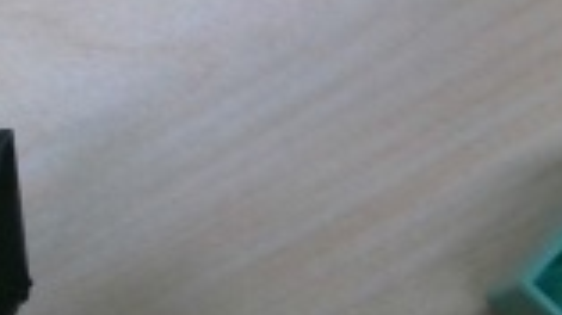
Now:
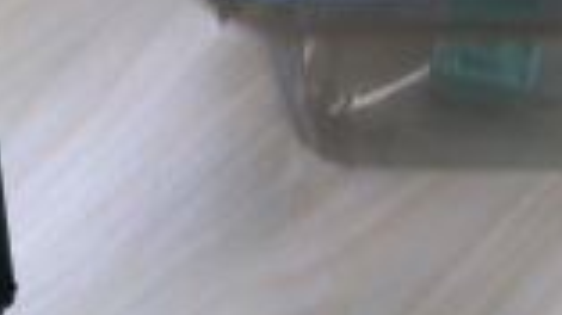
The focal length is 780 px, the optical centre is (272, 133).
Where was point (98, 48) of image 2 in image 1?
out of view
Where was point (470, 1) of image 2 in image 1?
out of view
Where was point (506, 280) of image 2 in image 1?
out of view
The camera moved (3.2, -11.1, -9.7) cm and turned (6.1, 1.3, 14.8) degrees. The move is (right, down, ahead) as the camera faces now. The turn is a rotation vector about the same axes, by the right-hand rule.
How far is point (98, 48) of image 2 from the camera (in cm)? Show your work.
Match in image 1: out of view, so can't triangulate
Depth ≈ 29.2 cm
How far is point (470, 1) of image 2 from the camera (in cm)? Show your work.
Match in image 1: out of view, so can't triangulate
Depth ≈ 14.0 cm
